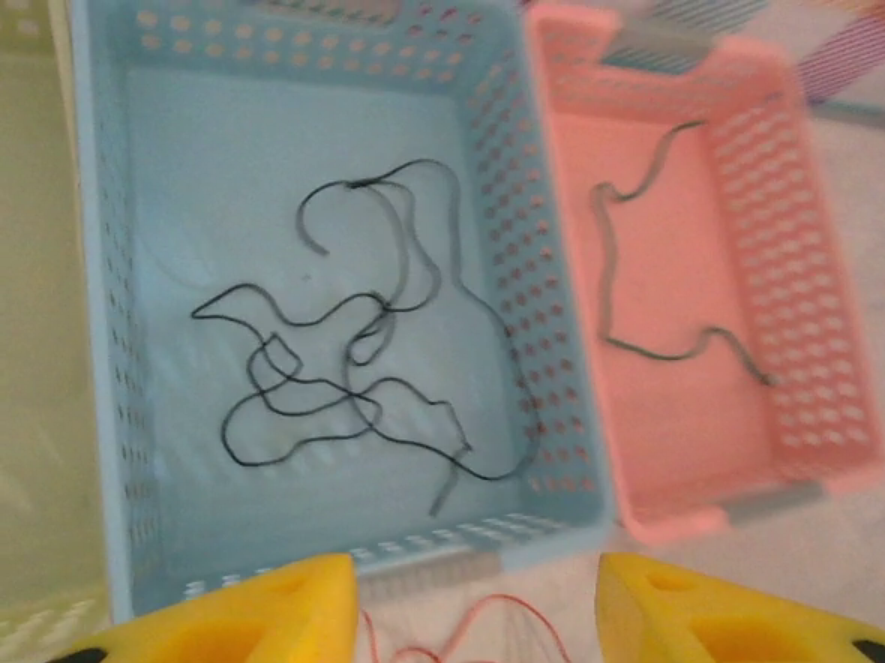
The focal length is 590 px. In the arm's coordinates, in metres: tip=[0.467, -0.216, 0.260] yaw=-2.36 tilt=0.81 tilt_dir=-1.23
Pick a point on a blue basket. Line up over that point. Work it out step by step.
Blue basket: pixel (221, 108)
Where the gripper would land: (289, 542)
Gap right in the image ≈ -0.054 m
Gap up in the image ≈ 0.230 m
Image right, in the arm's axes = (cos(yaw), sin(yaw)) = (cos(-2.36), sin(-2.36)) = (-0.710, -0.704)
Image up, in the arm's axes = (-sin(yaw), cos(yaw)) = (0.704, -0.710)
Move = gap right · image right + gap up · image up = -0.054 · (-0.710, -0.704) + 0.230 · (0.704, -0.710) = (0.200, -0.125) m
New position = tip + move = (0.467, -0.216) + (0.200, -0.125) = (0.667, -0.341) m
Length of the move = √(0.200² + (-0.125)²) = 0.236 m
Lined up before moving (within 0.02 m)? 0.236 ≥ 0.02, so no
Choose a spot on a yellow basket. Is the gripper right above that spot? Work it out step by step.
Yellow basket: pixel (51, 543)
Where the gripper would land: (289, 542)
Gap right in the image ≈ -0.102 m
Gap up in the image ≈ 0.001 m
Image right, in the arm's axes = (cos(yaw), sin(yaw)) = (cos(-2.36), sin(-2.36)) = (-0.710, -0.704)
Image up, in the arm's axes = (-sin(yaw), cos(yaw)) = (0.704, -0.710)
Move = gap right · image right + gap up · image up = -0.102 · (-0.710, -0.704) + 0.001 · (0.704, -0.710) = (0.073, 0.071) m
New position = tip + move = (0.467, -0.216) + (0.073, 0.071) = (0.540, -0.145) m
Length of the move = √(0.073² + 0.071²) = 0.102 m
Lined up (within 0.02 m)? 0.102 ≥ 0.02, so no
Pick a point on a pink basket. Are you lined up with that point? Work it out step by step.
Pink basket: pixel (728, 243)
Where the gripper would land: (289, 542)
Gap right in the image ≈ 0.306 m
Gap up in the image ≈ 0.212 m
Image right, in the arm's axes = (cos(yaw), sin(yaw)) = (cos(-2.36), sin(-2.36)) = (-0.710, -0.704)
Image up, in the arm's axes = (-sin(yaw), cos(yaw)) = (0.704, -0.710)
Move = gap right · image right + gap up · image up = 0.306 · (-0.710, -0.704) + 0.212 · (0.704, -0.710) = (-0.068, -0.366) m
New position = tip + move = (0.467, -0.216) + (-0.068, -0.366) = (0.399, -0.582) m
Length of the move = √((-0.068)² + (-0.366)²) = 0.372 m
Lined up (within 0.02 m)? 0.372 ≥ 0.02, so no
